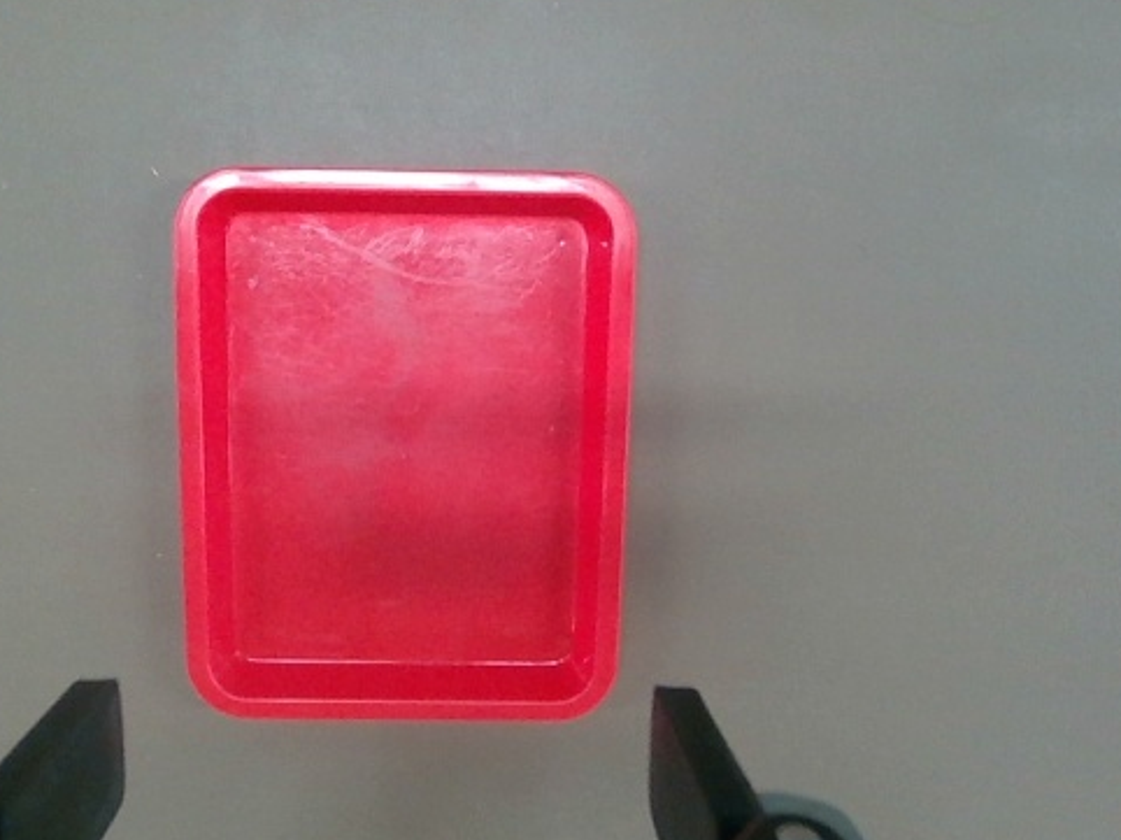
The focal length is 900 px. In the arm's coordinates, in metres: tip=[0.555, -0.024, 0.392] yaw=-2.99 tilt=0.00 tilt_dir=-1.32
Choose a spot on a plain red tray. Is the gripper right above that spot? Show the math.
Plain red tray: at (405, 340)
Spot straight below the gripper: (431, 403)
Error right in the picture ≈ -0.015 m
Error up in the picture ≈ 0.039 m
Picture right, in the arm's axes = (cos(yaw), sin(yaw)) = (cos(-2.99), sin(-2.99)) = (-0.989, -0.151)
Picture up, in the arm's axes = (-sin(yaw), cos(yaw)) = (0.151, -0.989)
Move = error right × picture right + error up × picture up = -0.015 × (-0.989, -0.151) + 0.039 × (0.151, -0.989) = (0.021, -0.036) m
New position = tip + move = (0.555, -0.024) + (0.021, -0.036) = (0.576, -0.060) m
Distance to move = √(0.021² + (-0.036)²) = 0.042 m
Lined up (within 0.02 m)? 0.042 ≥ 0.02, so no
